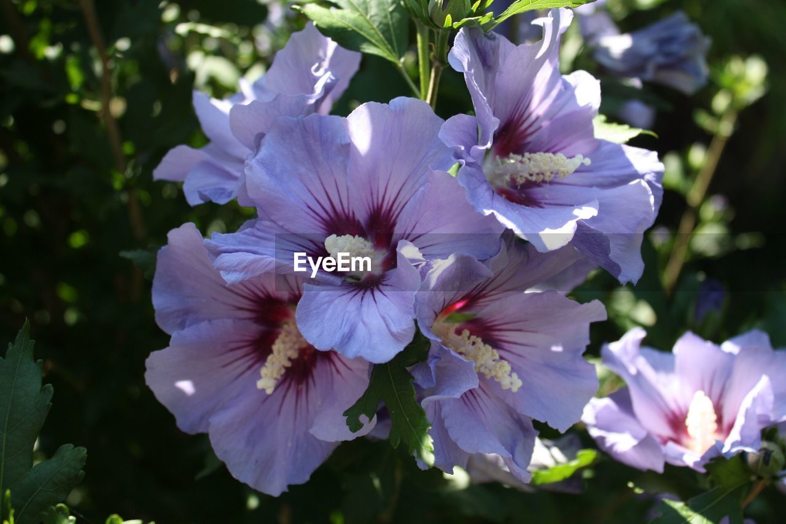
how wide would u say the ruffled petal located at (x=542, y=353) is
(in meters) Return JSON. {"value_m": 0.052}
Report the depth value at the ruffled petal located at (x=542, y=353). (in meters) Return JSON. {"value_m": 0.466}
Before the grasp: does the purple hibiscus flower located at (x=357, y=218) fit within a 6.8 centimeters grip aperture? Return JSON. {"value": false}
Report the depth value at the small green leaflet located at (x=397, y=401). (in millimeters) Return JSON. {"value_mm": 422}
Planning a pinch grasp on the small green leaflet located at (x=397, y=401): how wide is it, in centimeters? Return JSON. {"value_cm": 2.6}
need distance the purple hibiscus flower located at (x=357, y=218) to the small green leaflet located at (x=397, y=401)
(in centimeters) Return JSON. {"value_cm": 7.5}
